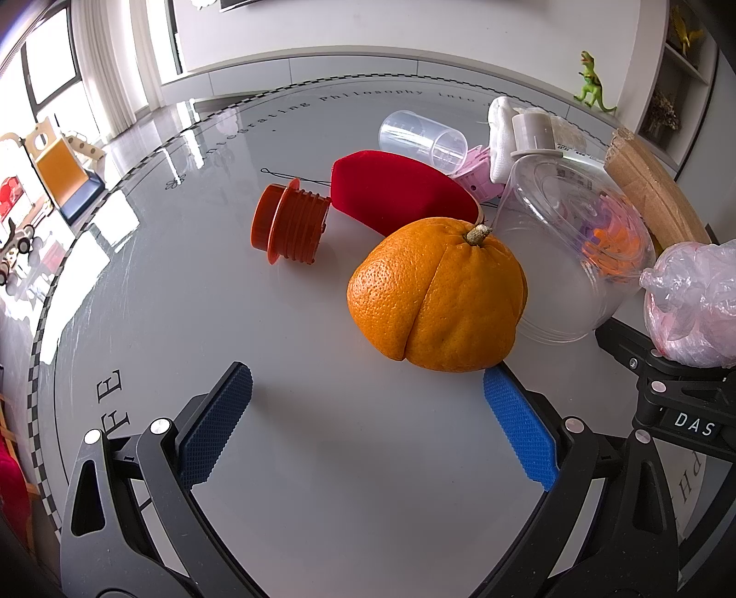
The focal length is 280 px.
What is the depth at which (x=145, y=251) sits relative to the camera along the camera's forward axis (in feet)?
0.503

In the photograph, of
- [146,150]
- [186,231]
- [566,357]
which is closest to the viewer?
[566,357]

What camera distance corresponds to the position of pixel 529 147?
0.374 feet

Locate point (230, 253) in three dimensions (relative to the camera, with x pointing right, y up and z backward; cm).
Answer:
(-8.0, 2.2, -15.0)

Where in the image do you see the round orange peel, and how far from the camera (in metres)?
(437, 295), 0.083 metres

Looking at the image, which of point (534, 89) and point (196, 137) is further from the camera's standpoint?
point (534, 89)

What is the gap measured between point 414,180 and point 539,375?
0.110 m

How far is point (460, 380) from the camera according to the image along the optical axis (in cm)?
11.0

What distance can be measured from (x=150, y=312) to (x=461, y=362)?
0.159m

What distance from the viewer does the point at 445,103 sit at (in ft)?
1.004

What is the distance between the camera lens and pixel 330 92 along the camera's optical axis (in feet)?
1.076

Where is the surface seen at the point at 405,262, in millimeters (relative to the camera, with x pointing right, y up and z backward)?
(12, 9, -88)

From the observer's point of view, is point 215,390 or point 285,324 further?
point 285,324

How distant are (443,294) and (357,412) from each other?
0.057 meters

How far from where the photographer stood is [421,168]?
0.136m

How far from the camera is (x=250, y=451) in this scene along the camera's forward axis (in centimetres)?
9.1

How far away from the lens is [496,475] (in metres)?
0.086

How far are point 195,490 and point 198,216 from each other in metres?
0.170
